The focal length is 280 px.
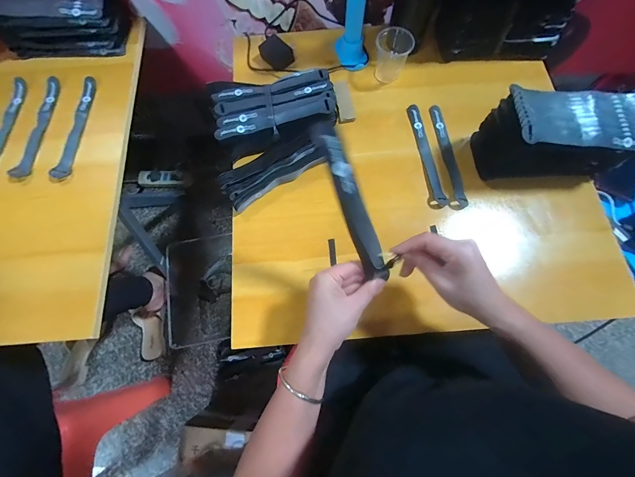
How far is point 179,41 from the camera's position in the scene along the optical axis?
0.645 m

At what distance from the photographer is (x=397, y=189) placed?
0.472m

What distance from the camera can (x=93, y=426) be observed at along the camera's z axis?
63.2cm

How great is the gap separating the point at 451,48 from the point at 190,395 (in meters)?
1.115

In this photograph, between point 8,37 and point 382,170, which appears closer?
point 382,170

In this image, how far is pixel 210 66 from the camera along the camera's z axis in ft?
2.248

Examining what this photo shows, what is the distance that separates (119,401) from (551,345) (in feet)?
3.021

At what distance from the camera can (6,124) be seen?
49.8 cm

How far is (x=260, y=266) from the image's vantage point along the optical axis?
42.2 cm

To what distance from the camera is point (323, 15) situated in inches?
23.16

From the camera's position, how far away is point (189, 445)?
2.205 feet

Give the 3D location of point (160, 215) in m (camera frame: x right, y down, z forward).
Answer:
(-0.547, -0.079, 0.963)

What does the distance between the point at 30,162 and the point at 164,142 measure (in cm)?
63.0

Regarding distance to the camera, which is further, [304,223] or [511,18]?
[511,18]

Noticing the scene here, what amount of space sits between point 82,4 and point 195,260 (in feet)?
2.319

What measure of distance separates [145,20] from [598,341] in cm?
179.8

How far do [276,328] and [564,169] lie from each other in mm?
545

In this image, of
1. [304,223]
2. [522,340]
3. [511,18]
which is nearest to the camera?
[522,340]

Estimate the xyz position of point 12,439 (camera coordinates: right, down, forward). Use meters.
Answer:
(-0.531, 0.349, 0.482)

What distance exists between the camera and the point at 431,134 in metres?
0.498

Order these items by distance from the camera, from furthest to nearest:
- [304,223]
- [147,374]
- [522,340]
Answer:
1. [147,374]
2. [304,223]
3. [522,340]

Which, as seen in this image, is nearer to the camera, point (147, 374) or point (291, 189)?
point (291, 189)

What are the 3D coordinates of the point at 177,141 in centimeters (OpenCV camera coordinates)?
(-53.6, -37.2, 105.8)
